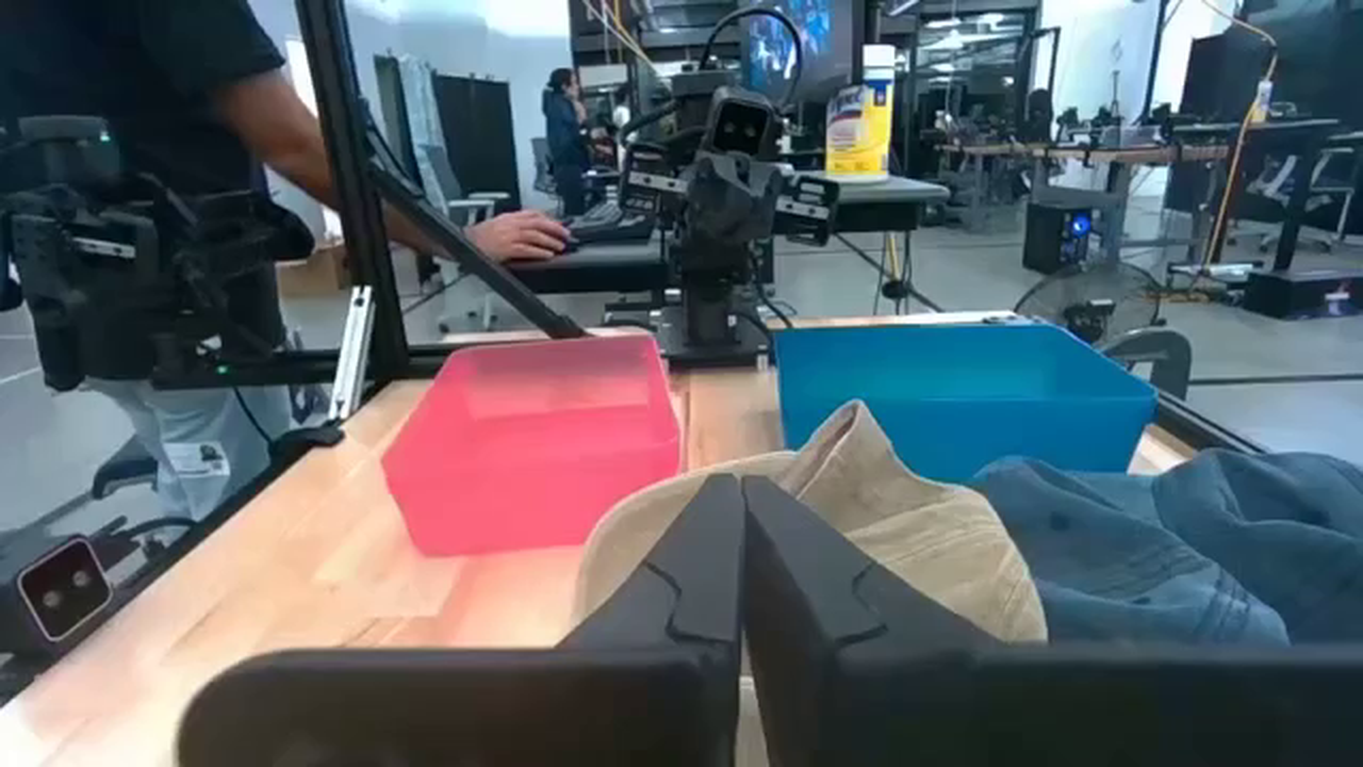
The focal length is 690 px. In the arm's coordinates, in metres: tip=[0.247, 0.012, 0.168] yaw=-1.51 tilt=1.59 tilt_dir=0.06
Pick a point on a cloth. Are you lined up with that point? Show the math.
Cloth: pixel (1204, 552)
Spot straight below the gripper: below the picture
Error right in the picture ~ 0.239 m
Error up in the picture ~ 0.188 m
Picture right, in the arm's axes = (cos(yaw), sin(yaw)) = (cos(-1.51), sin(-1.51)) = (0.061, -0.998)
Picture up, in the arm's axes = (-sin(yaw), cos(yaw)) = (0.998, 0.061)
Move = error right * picture right + error up * picture up = 0.239 * (0.061, -0.998) + 0.188 * (0.998, 0.061) = (0.202, -0.227) m
New position = tip + move = (0.247, 0.012) + (0.202, -0.227) = (0.449, -0.215) m
Length of the move = sqrt(0.202**2 + (-0.227)**2) = 0.304 m
Lined up (within 0.02 m)? 0.304 >= 0.02, so no
